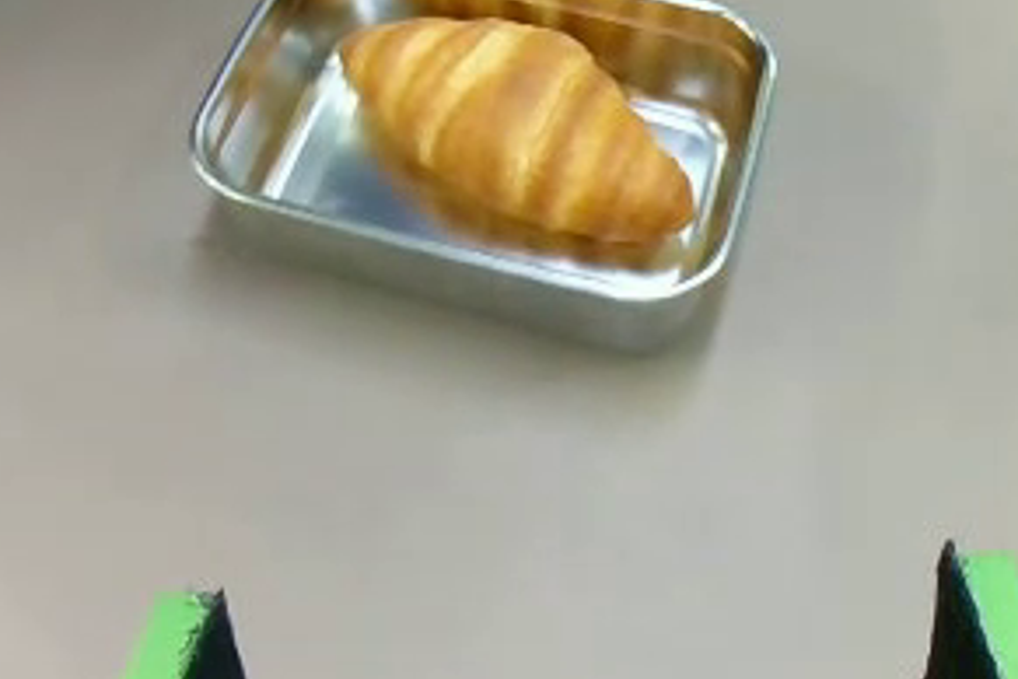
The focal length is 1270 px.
Give the true size of the croissant near <502, 110> along its longest axis. Report lengths in cm. Return JSON.
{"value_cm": 14.2}

Would you say the croissant near <502, 110> is wider than 3cm? Return JSON.
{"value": true}

How far off is the croissant near <502, 110> from whoever took this picture? Report lengths in cm. Return JSON.
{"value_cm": 43.6}

